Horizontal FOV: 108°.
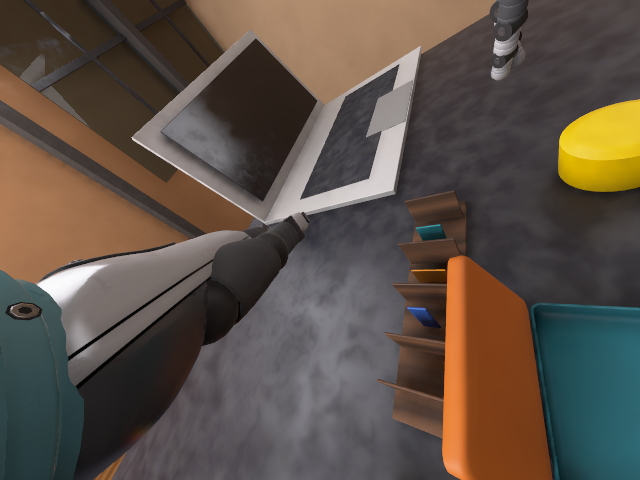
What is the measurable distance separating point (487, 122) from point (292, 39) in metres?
2.340

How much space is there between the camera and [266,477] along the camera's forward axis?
1.096 ft

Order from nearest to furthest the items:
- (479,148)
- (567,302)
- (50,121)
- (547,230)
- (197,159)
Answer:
(567,302) → (547,230) → (479,148) → (197,159) → (50,121)

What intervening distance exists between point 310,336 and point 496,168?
0.437 meters

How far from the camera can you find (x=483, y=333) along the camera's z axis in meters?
0.189

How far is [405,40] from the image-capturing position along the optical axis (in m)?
1.872

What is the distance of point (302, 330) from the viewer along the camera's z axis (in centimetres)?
44.6

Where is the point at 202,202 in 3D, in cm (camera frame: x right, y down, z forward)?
(-103.7, -33.1, 204.8)

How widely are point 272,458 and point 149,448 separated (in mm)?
379

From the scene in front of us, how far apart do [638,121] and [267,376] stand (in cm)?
61.4

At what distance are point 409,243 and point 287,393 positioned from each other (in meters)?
0.317

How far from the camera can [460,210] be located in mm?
363

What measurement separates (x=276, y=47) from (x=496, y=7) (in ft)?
8.611

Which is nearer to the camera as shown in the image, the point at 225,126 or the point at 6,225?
the point at 225,126

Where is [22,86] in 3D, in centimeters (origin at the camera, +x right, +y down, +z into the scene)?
(-171.3, -88.4, 133.6)

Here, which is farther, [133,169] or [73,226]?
[133,169]

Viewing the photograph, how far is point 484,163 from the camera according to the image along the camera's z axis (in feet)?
1.357

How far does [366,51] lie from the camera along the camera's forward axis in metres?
2.008

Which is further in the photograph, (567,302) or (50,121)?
(50,121)

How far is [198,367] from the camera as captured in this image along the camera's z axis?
57.5cm

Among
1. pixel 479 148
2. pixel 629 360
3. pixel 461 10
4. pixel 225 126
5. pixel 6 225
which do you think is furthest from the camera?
pixel 461 10

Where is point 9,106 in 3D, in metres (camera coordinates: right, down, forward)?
(-1.605, -0.690, 1.199)

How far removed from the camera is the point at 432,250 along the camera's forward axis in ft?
1.079
